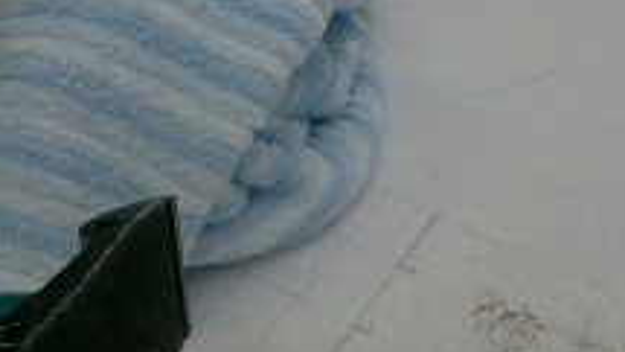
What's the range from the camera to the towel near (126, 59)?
Approximately 0.160 m.

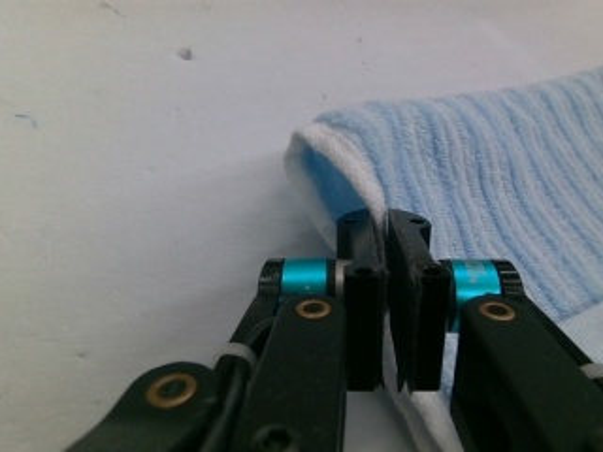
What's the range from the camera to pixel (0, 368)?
Approximately 0.092 m.

